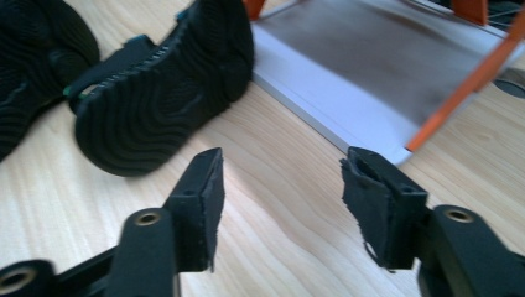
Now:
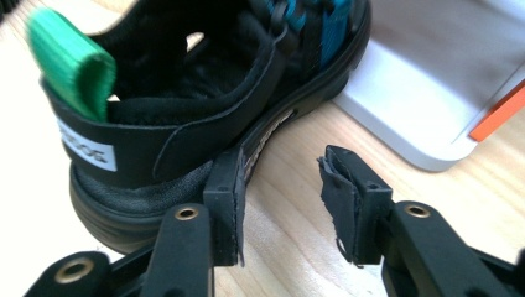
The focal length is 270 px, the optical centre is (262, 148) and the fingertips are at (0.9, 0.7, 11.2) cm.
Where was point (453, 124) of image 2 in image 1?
[394, 135]
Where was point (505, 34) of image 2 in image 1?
[453, 65]
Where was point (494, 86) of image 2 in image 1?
[434, 107]
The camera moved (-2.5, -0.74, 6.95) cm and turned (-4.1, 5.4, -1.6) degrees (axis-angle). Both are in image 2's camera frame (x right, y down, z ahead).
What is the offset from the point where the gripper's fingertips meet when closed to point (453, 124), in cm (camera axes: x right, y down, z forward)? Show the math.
Same point in image 1: (394, 135)
Lens distortion: small
Without the rotation = (394, 135) rotated by (4.1, -5.4, 1.6) degrees = (365, 120)
Parallax in x = 365 - 453 = -88 px
Pixels from centre = 365 - 262 = 103 px
Depth = (focal length * move right - pixels from centre * move ahead) / parallax = (270 * (-2.5) - 103 * 6.95) / (-88) = (-675 - 715.85) / (-88) = -1390.85 / (-88) = 15.8 cm
Right of the camera = (x - centre x) * depth / focal length = (453 - 262) * 15.8 / 270 = 11.2 cm
Down from the camera = (y - centre y) * depth / focal length = (124 - 148) * 15.8 / 270 = -1.4 cm
Offset = (right, down, depth) - fingertips = (11.2, -1.4, 15.8) - (0.9, 0.7, 11.2) = (10.3, -2.1, 4.6) cm
Between the fingers? no
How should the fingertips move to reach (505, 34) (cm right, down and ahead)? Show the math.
Same point in image 1: (453, 65)
Lens distortion: small
Without the rotation = (453, 65) rotated by (4.1, -5.4, 1.6) degrees = (423, 54)
Parallax in x = 423 - 505 = -82 px
Pixels from centre = 423 - 262 = 161 px
Depth = (focal length * move right - pixels from centre * move ahead) / parallax = (270 * (-2.5) - 161 * 6.95) / (-82) = (-675 - 1118.95) / (-82) = -1793.95 / (-82) = 21.9 cm
Right of the camera ≈ 19.9 cm
Down from the camera ≈ -9.4 cm
Offset = (right, down, depth) - fingertips = (19.9, -9.4, 21.9) - (0.9, 0.7, 11.2) = (19.0, -10.1, 10.7) cm
Between the fingers? no
